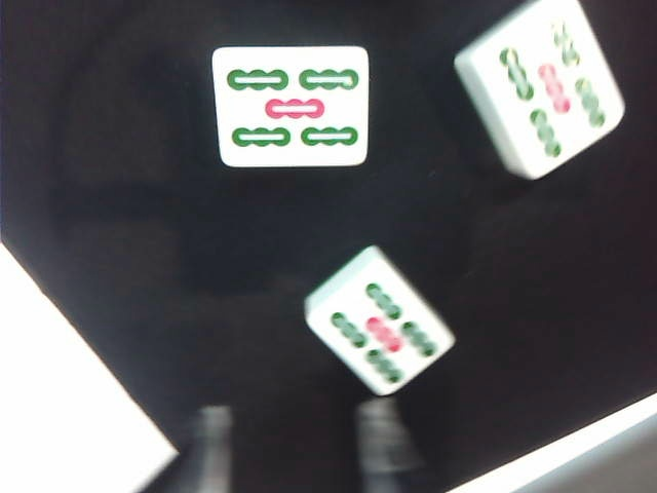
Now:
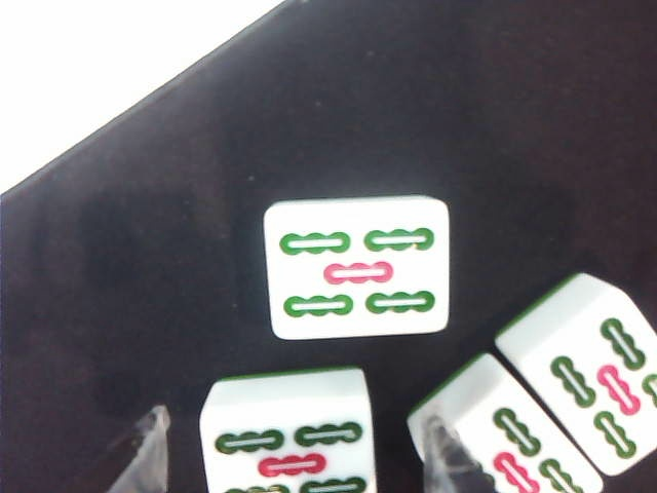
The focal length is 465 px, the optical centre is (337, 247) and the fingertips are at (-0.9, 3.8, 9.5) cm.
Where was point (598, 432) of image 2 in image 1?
[533, 128]
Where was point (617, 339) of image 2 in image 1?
[558, 36]
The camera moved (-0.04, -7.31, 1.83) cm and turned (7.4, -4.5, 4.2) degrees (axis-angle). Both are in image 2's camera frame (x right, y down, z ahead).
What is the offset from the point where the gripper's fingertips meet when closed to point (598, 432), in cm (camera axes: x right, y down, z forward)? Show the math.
In image 1: (533, 128)
Lens distortion: small
Corrected for the turn = (533, 128) rotated by (-7.4, 4.5, -4.2) degrees = (564, 172)
Shift in y = 172 - 432 = -260 px
Pixels from centre = 172 - 247 = -75 px
Depth = (focal length * move down - pixels from centre * move ahead) / shift = (465 * (-7.31) - (-75) * 1.83) / (-260) = (-3399.15 - (-137.25)) / (-260) = -3261.9 / (-260) = 12.5 cm
Right of the camera = (x - centre x) * depth / focal length = (598 - 337) * 12.5 / 465 = 7.0 cm
Down from the camera = (y - centre y) * depth / focal length = (432 - 247) * 12.5 / 465 = 5.0 cm
Offset = (right, down, depth) - fingertips = (7.0, 5.0, 12.5) - (-0.9, 3.8, 9.5) = (7.9, 1.2, 3.0) cm
If I closed now, would that point be between the fingertips? no
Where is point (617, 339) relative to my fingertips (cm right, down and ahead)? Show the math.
In image 1: (558, 36)
Lens distortion: small
Corrected for the turn = (558, 36) rotated by (-7.4, 4.5, -4.2) degrees = (578, 82)
Shift in y = 82 - 339 = -257 px
Pixels from centre = 82 - 247 = -165 px
Depth = (focal length * move down - pixels from centre * move ahead) / shift = (465 * (-7.31) - (-165) * 1.83) / (-257) = (-3399.15 - (-301.95)) / (-257) = -3097.2 / (-257) = 12.1 cm
Right of the camera = (x - centre x) * depth / focal length = (617 - 337) * 12.1 / 465 = 7.3 cm
Down from the camera = (y - centre y) * depth / focal length = (339 - 247) * 12.1 / 465 = 2.4 cm
Offset = (right, down, depth) - fingertips = (7.3, 2.4, 12.1) - (-0.9, 3.8, 9.5) = (8.2, -1.4, 2.6) cm
If I closed now, would that point be between the fingertips? no
